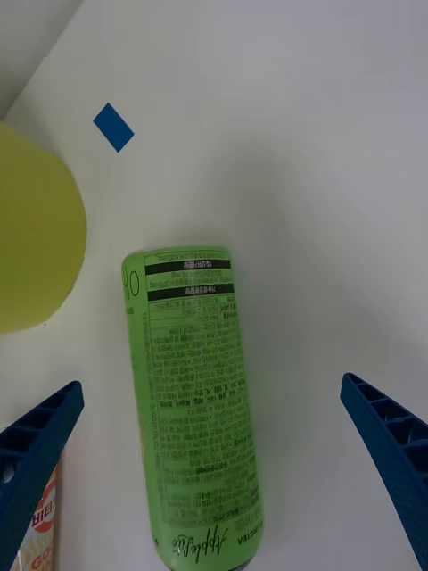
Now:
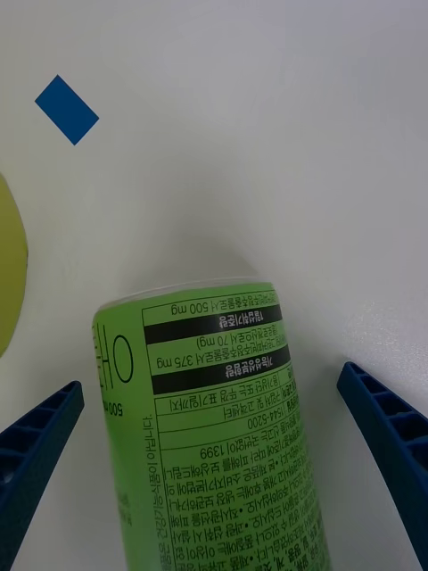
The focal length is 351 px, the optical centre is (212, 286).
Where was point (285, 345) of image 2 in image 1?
[229, 283]
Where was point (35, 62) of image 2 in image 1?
[93, 93]
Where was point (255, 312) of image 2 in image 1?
[206, 261]
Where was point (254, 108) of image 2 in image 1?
[236, 128]
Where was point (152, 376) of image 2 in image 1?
[148, 292]
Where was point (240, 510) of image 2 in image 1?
[188, 362]
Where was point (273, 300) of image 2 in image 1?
[221, 256]
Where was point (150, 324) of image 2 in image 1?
[147, 265]
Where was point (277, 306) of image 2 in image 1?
[226, 261]
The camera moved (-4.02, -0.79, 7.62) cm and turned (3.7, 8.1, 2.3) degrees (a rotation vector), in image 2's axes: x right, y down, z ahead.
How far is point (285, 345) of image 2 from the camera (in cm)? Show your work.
In image 1: (229, 283)
Lens distortion: small
Corrected for the turn = (229, 283) rotated by (-3.7, -8.1, -2.3) degrees = (180, 306)
Shift in x = 180 - 285 = -105 px
Pixels from centre = 180 - 212 = -32 px
Depth = (focal length * move right - pixels from centre * move ahead) / shift = (351 * (-4.02) - (-32) * 7.62) / (-105) = (-1411.02 - (-243.84)) / (-105) = -1167.18 / (-105) = 11.1 cm
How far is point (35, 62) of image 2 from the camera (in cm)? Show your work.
In image 1: (93, 93)
Lens distortion: small
Corrected for the turn = (93, 93) rotated by (-3.7, -8.1, -2.3) degrees = (32, 117)
Shift in y = 117 - 62 = 55 px
Pixels from centre = 117 - 286 = -169 px
Depth = (focal length * move down - pixels from centre * move ahead) / shift = (351 * (-0.79) - (-169) * 7.62) / 55 = (-277.29 - (-1287.78)) / 55 = 1010.49 / 55 = 18.4 cm
